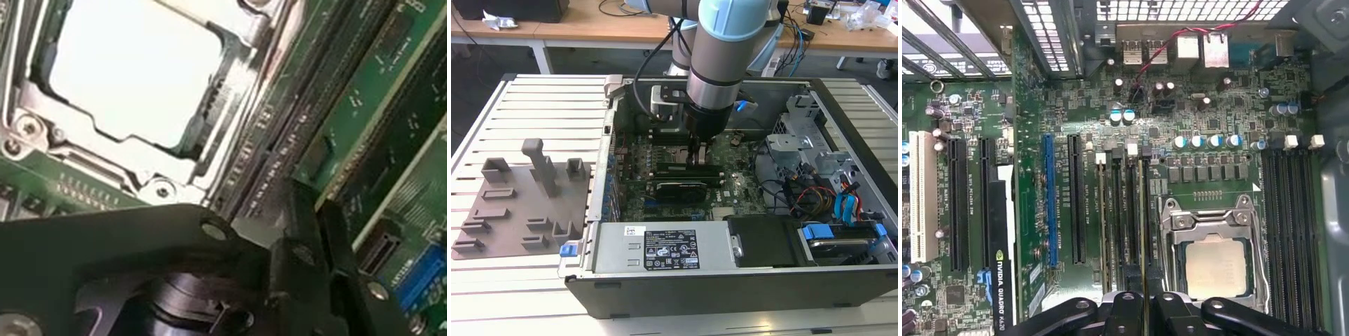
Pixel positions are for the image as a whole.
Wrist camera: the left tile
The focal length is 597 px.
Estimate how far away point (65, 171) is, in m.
0.199
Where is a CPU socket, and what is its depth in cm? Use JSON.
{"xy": [137, 42], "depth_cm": 16.8}
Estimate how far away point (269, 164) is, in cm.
19.0
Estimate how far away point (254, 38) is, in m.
0.167
